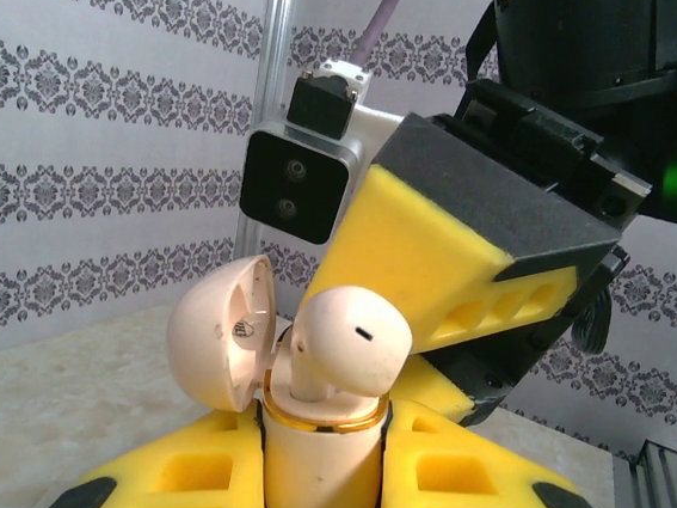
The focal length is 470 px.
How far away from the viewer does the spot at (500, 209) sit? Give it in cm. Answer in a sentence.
The range from the camera to the spot at (500, 209) is 10 centimeters.
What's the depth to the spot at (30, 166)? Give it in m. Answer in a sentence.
The distance from the camera to the spot at (30, 166) is 0.55 meters.
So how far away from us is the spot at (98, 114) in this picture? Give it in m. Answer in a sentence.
The spot at (98, 114) has a depth from the camera of 0.61 meters.
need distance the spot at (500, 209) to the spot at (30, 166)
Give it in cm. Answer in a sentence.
Taking depth into account, the spot at (500, 209) and the spot at (30, 166) are 62 centimeters apart.
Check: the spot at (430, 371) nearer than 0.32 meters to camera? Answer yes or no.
Yes.
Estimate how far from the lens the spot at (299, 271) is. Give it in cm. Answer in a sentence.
The spot at (299, 271) lies at roughly 91 centimeters from the camera.
